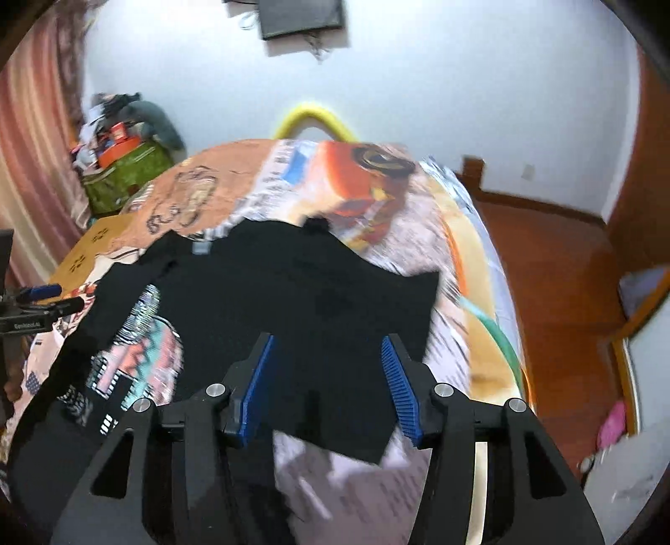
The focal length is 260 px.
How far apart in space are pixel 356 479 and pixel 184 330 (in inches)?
7.93

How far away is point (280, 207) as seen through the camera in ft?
1.154

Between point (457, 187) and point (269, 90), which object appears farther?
point (269, 90)

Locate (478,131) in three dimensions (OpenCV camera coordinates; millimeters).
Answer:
(773, -756, 1008)

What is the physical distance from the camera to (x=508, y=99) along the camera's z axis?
2.668 ft

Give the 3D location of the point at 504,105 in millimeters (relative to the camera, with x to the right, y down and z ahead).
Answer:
(888, -871, 847)

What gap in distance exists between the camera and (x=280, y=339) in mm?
206

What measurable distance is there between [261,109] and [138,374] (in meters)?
1.378

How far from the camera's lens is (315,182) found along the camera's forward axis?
19.34 inches

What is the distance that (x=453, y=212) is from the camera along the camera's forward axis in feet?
1.290

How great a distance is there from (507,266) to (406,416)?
117.7 cm

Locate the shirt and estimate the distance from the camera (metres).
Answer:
(293, 285), 0.245 metres

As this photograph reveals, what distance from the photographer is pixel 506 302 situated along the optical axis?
0.967ft

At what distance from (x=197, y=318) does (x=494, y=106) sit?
1465 mm

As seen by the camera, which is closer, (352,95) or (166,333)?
(166,333)

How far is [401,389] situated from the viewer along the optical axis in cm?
8.3

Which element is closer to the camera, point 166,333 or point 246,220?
point 166,333

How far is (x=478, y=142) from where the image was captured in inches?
41.44
